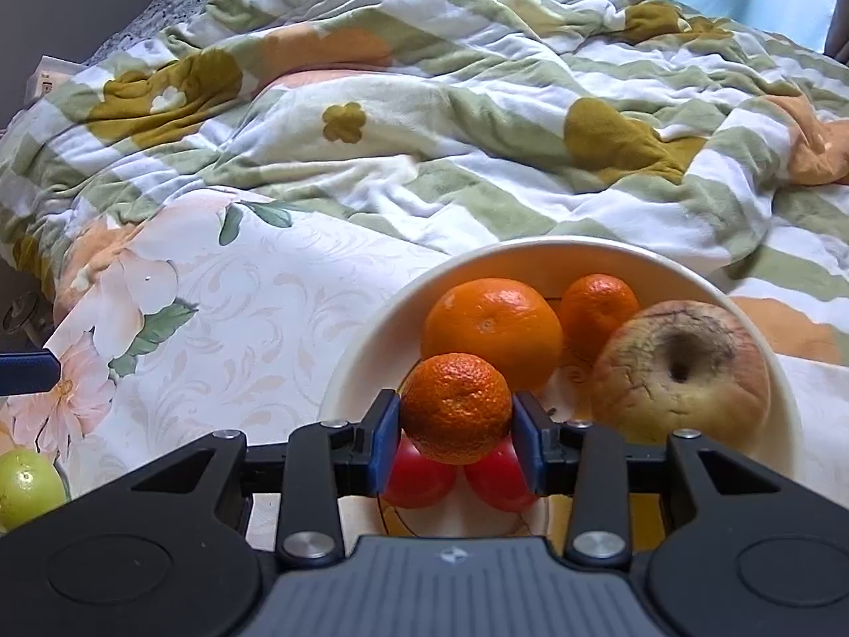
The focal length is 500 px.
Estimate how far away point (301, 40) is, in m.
0.724
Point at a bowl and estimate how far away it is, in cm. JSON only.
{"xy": [380, 357], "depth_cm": 21.0}
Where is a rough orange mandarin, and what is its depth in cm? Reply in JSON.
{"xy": [453, 396], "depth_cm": 12.5}
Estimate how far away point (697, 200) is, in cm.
43.0
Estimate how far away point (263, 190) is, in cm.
63.5
